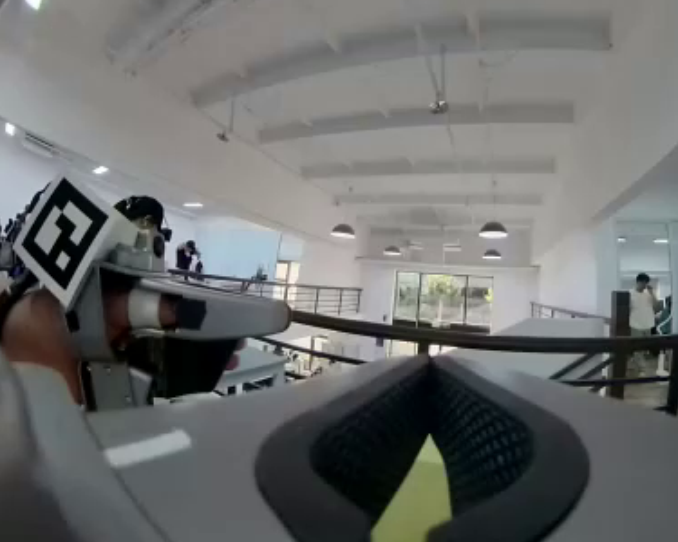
Give the depth of the surface at <563, 42> relative to the camera.
=> 138 centimetres
whats closer to the camera the surface at <606, 208> or the surface at <619, 15>
=> the surface at <619, 15>
What is the depth separation between the surface at <402, 96> and the surface at <344, 141>, the farther of the two?
=> 144 centimetres
closest to cam between the surface at <525, 6> and the surface at <539, 154>?
=> the surface at <525, 6>
